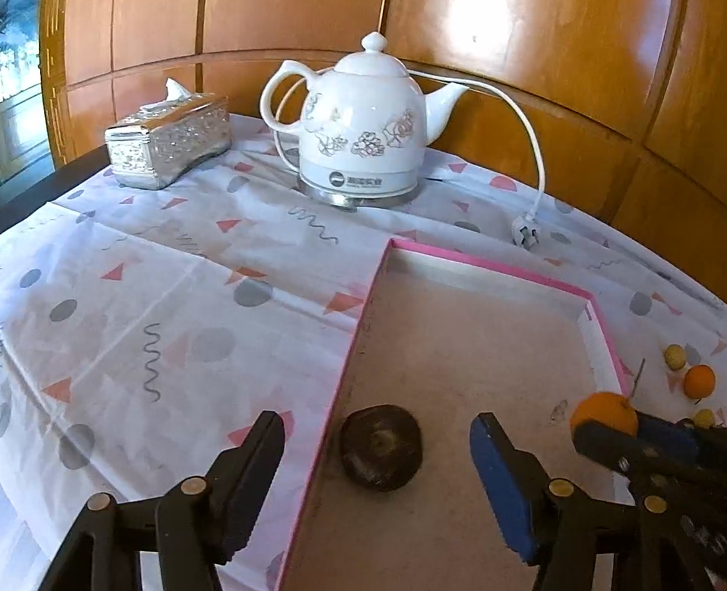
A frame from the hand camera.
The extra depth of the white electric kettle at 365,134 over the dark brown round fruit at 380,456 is 17.9 centimetres.
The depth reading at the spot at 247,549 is 12.3 centimetres.
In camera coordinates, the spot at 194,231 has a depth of 32.0 centimetres.
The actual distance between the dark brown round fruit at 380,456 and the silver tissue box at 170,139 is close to 45.2 centimetres.
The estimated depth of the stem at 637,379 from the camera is 23.3 centimetres.
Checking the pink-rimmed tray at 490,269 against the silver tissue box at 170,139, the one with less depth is the pink-rimmed tray.
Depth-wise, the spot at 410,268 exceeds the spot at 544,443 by 10.3 centimetres.
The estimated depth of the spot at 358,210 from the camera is 37.3 centimetres.
